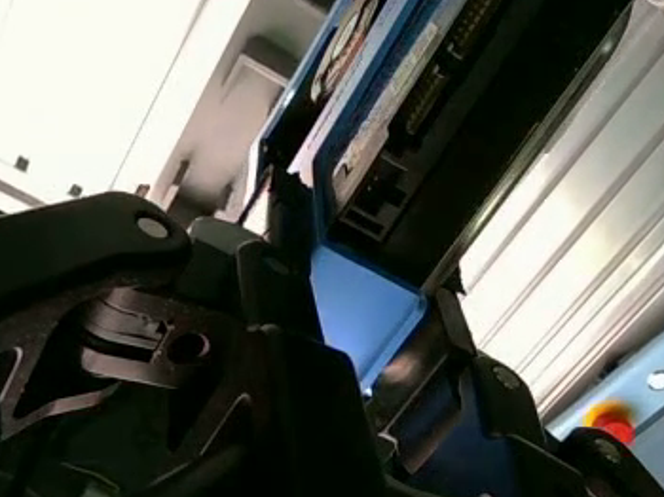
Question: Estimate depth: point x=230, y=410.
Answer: 0.093 m

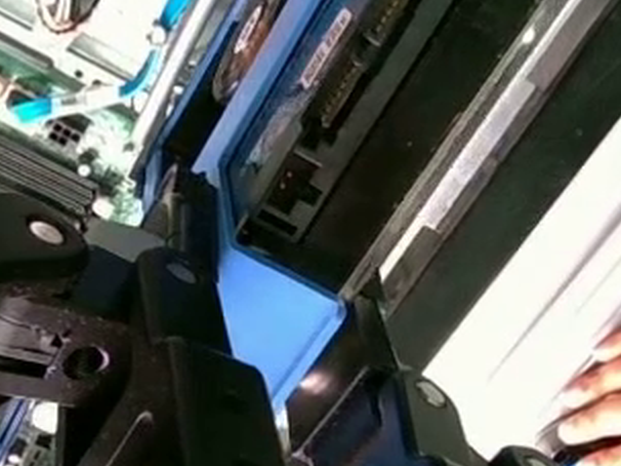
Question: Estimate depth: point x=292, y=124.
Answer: 0.150 m

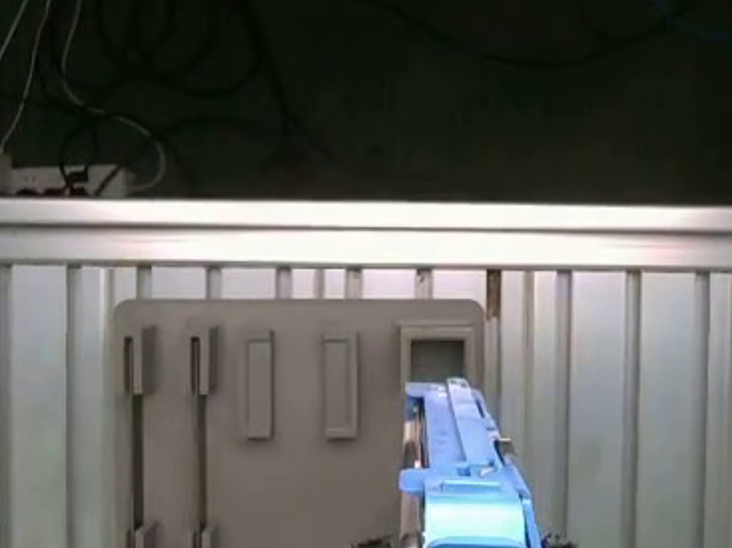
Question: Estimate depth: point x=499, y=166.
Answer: 1.276 m

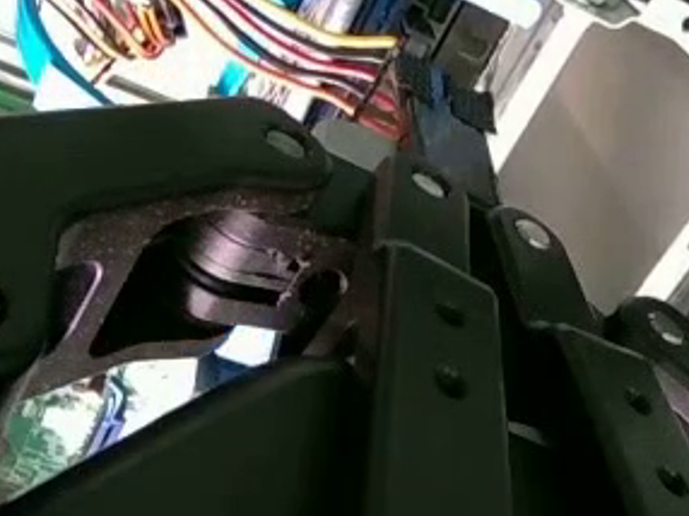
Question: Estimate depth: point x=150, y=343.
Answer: 0.107 m

